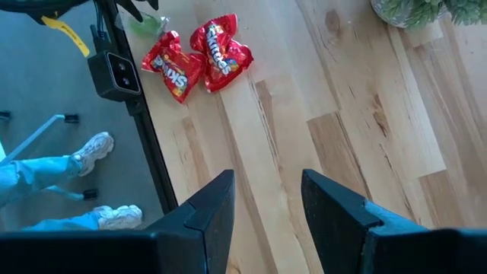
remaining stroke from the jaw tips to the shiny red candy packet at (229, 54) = 21 cm
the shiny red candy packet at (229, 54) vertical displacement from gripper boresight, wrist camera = 4 cm up
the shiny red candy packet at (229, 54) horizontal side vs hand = Left
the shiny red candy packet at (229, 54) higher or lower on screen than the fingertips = Higher
